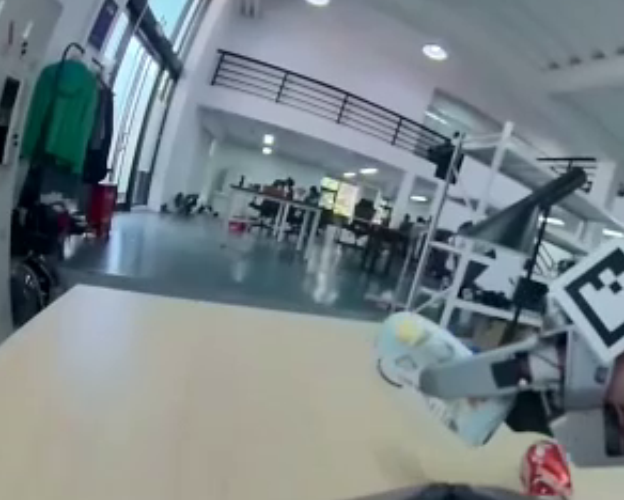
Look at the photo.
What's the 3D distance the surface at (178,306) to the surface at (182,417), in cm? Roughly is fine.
41 centimeters
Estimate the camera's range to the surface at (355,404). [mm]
452 millimeters
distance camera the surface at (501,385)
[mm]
195 millimeters
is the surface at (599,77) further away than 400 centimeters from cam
No
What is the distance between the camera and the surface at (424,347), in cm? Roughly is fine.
27 centimeters
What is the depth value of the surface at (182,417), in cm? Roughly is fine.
38 centimeters
